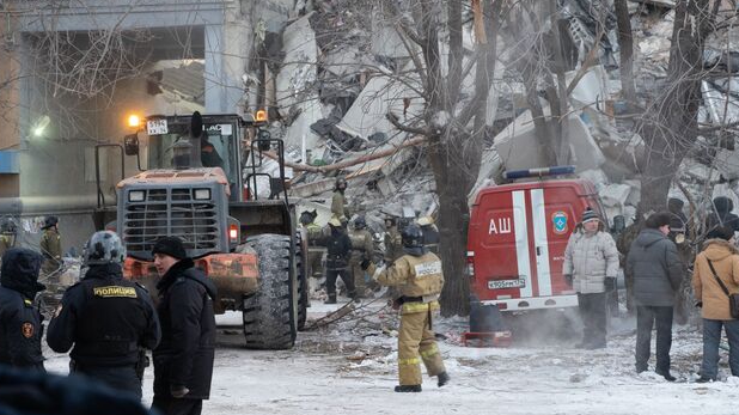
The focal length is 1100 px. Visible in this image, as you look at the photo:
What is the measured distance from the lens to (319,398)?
9964 millimetres

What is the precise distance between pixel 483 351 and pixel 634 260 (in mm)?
2736

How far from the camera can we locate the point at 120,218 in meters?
12.9

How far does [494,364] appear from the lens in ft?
40.3

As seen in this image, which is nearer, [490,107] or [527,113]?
[490,107]

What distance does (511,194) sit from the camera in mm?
14491

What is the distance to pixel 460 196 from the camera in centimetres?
1678

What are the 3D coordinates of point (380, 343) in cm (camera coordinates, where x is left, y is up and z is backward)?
(-15, -179, -1448)

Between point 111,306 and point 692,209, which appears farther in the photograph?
point 692,209

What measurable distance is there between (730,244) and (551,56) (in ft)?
18.9

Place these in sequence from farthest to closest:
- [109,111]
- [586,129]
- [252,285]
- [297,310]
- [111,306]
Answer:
[109,111], [586,129], [297,310], [252,285], [111,306]

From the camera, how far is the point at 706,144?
1584 cm

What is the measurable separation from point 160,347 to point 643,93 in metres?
12.1

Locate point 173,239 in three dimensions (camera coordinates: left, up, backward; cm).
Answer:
(116, -19, -653)

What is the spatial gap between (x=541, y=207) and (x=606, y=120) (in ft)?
34.7

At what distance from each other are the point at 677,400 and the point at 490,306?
475 centimetres

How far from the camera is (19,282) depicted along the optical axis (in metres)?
6.36

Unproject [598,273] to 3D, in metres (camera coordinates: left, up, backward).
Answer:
(-2.72, -0.78, -13.07)

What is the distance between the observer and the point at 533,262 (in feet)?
47.5

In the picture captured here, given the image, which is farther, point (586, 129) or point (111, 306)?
point (586, 129)

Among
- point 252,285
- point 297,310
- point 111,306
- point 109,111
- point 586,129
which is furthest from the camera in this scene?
point 109,111

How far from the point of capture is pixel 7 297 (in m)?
6.30

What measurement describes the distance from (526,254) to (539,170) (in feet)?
4.08
